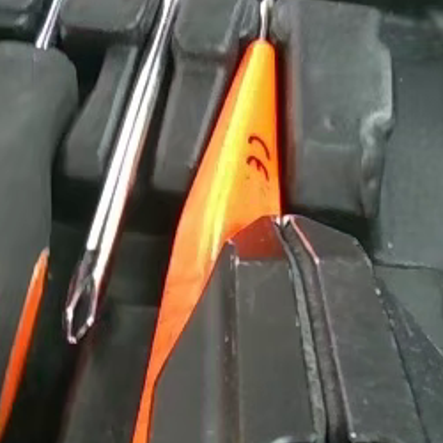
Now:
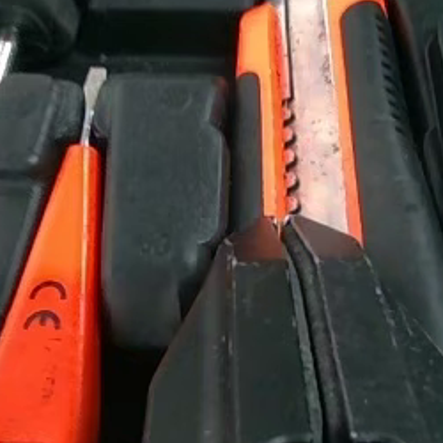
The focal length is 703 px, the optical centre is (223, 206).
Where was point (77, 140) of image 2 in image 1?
[256, 41]
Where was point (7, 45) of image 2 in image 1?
out of view
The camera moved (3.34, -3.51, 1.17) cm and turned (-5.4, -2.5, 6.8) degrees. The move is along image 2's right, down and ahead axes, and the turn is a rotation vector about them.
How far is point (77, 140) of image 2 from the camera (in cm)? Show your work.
Same point in image 1: (256, 41)
Lens distortion: small
Corrected for the turn = (256, 41) rotated by (5.4, 2.5, -6.8) degrees = (264, -36)
Parallax in x = 264 - 77 = 187 px
Pixels from centre = 264 - 223 = 41 px
Depth = (focal length * move right - pixels from centre * move ahead) / parallax = (703 * 3.34 - 41 * 1.17) / 187 = (2348.02 - 47.97) / 187 = 2300.05 / 187 = 12.3 cm
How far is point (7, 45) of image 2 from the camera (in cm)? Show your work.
Same point in image 1: out of view, so can't triangulate
Depth ≈ 13.8 cm
